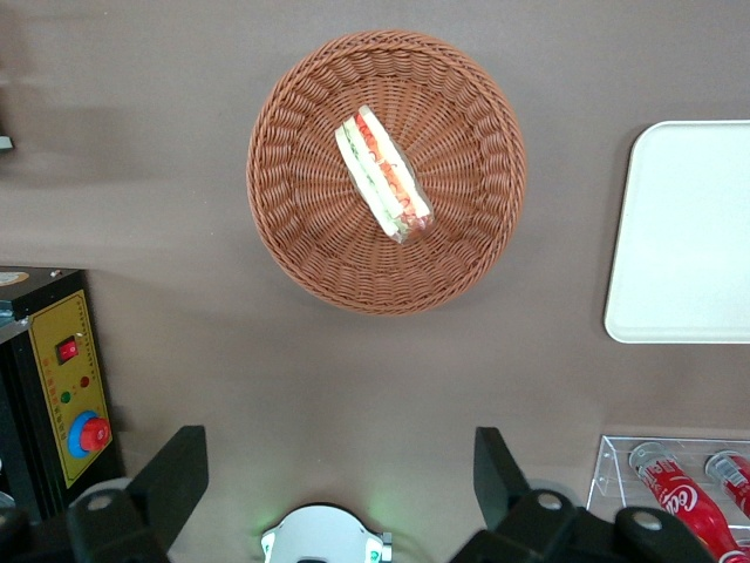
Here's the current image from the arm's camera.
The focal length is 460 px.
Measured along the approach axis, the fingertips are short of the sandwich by 29.2 cm.
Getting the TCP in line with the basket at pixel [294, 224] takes 8.3 cm left and 6.3 cm up.
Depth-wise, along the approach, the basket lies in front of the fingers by 38.5 cm.
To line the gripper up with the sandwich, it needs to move 1.9 cm right.
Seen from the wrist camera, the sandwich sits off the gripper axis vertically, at 11.2 cm up.
